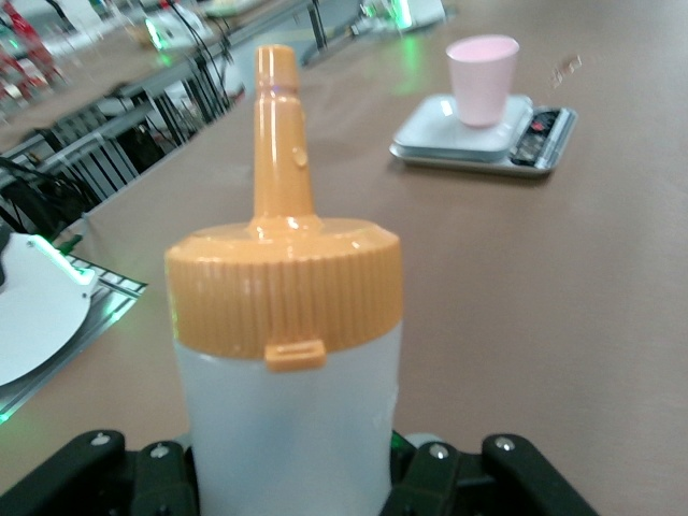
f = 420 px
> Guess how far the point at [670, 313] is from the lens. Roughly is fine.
The point at [670, 313] is at a depth of 0.32 metres.
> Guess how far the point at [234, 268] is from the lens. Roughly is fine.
The point at [234, 268] is at a depth of 0.08 metres.
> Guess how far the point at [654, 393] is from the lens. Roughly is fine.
The point at [654, 393] is at a depth of 0.28 metres.
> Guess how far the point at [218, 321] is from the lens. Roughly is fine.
The point at [218, 321] is at a depth of 0.08 metres.
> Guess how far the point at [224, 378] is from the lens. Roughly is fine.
The point at [224, 378] is at a depth of 0.08 metres.
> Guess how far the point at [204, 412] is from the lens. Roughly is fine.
The point at [204, 412] is at a depth of 0.09 metres.
